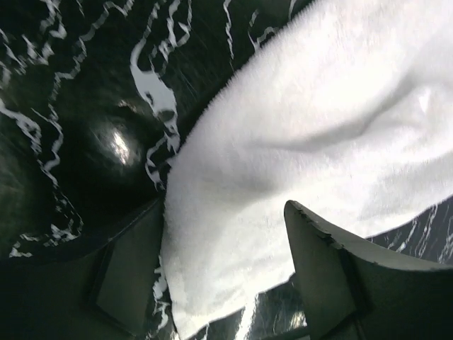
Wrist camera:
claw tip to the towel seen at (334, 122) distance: 10.3 centimetres
